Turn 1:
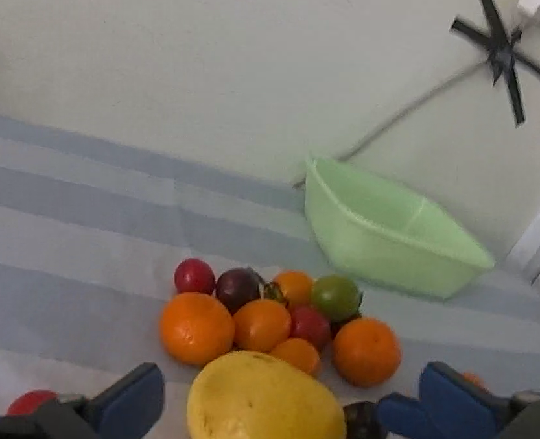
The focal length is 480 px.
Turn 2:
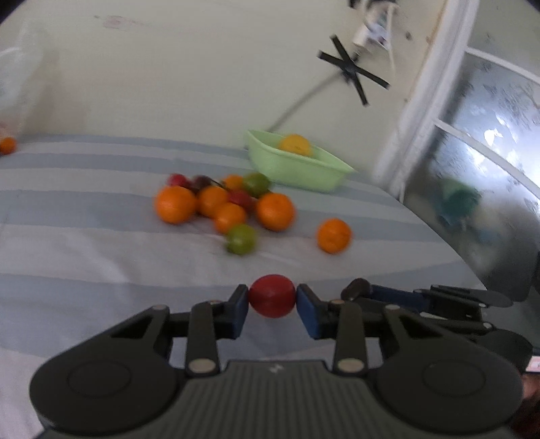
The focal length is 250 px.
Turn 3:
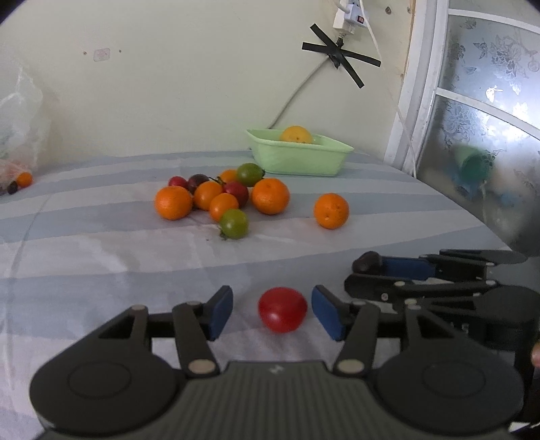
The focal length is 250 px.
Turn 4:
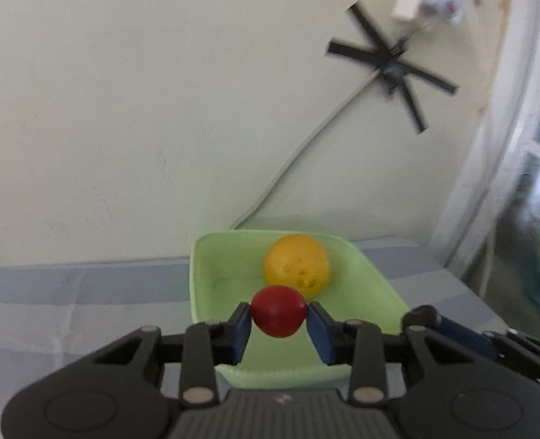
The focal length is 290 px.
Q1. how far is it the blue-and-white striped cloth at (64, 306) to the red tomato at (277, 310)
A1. 22.1 centimeters

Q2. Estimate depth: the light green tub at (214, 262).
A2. 28.1 centimeters

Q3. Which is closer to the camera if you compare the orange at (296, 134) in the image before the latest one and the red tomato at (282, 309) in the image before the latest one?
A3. the red tomato

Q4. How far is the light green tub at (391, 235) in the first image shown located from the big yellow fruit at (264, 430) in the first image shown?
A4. 23.9 centimeters

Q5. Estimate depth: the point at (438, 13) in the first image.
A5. 48.6 centimeters

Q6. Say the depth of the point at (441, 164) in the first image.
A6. 60.4 centimeters

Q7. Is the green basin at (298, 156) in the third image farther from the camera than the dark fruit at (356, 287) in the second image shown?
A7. yep

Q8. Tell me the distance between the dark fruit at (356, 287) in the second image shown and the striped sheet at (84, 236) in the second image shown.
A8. 22.8 centimeters

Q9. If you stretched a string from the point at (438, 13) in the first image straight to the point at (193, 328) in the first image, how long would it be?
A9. 44.6 centimeters

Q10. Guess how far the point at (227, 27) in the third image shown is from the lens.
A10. 36.7 centimeters

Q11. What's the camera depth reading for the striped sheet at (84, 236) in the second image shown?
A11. 16.6 centimeters

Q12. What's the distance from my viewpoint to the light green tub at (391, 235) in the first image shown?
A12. 36.8 centimeters

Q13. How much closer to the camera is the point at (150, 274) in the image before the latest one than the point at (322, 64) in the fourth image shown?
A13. 8.2 centimeters

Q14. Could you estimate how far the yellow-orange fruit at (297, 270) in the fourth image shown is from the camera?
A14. 25.2 centimeters

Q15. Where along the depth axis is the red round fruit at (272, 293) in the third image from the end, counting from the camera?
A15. 13.4 centimeters

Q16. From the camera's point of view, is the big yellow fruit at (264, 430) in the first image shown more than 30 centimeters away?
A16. nope

